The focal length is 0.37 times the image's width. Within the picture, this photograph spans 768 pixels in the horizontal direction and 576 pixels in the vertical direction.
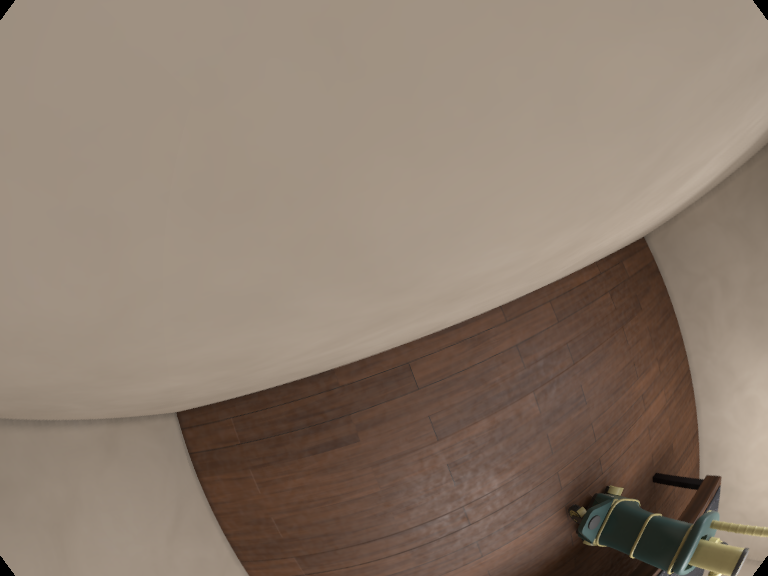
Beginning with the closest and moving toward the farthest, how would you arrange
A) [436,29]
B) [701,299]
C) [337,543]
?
[436,29], [337,543], [701,299]

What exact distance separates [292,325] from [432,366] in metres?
1.207

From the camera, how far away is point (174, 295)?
15.0 cm

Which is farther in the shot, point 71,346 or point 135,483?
point 135,483

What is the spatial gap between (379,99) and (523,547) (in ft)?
7.051

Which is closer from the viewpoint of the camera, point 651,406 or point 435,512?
point 435,512

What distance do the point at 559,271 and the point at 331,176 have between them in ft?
4.021

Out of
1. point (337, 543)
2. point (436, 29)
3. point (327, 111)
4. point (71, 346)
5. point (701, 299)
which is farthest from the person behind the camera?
point (701, 299)

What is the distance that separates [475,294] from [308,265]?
53.6cm

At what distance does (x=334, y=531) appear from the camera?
108.8 cm

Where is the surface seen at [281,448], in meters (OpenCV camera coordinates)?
(-0.525, 0.822, 1.218)

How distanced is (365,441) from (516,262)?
1193 mm

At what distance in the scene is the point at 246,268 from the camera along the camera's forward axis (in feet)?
0.527

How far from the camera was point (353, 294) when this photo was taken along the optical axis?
29.5 cm

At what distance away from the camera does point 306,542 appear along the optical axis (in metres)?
1.046

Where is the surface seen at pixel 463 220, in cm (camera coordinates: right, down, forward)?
(6.3, -5.3, 21.3)

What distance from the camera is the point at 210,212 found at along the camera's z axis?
103mm

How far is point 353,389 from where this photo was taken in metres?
1.350

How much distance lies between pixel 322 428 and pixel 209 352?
1155 mm

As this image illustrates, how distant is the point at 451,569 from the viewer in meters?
1.027

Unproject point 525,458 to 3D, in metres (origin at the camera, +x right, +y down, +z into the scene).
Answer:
(0.816, 0.983, 1.277)

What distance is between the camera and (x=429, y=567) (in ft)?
3.384
